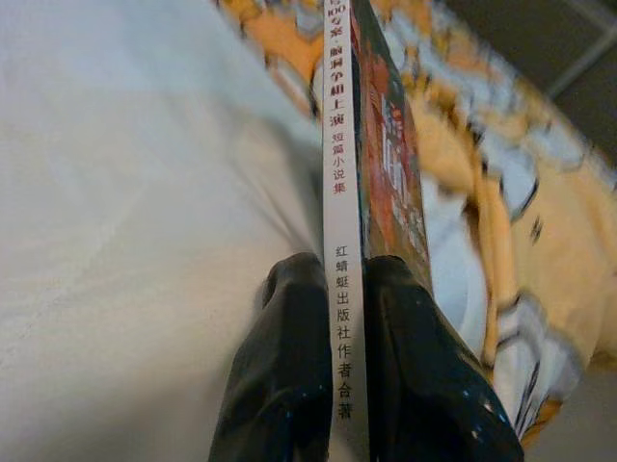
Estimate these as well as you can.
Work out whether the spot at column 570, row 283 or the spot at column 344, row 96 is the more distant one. the spot at column 570, row 283
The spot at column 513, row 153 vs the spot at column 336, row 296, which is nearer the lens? the spot at column 336, row 296
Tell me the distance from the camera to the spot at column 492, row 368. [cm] 29 cm
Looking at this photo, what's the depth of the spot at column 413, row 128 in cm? 23 cm
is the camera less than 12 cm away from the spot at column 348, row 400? yes
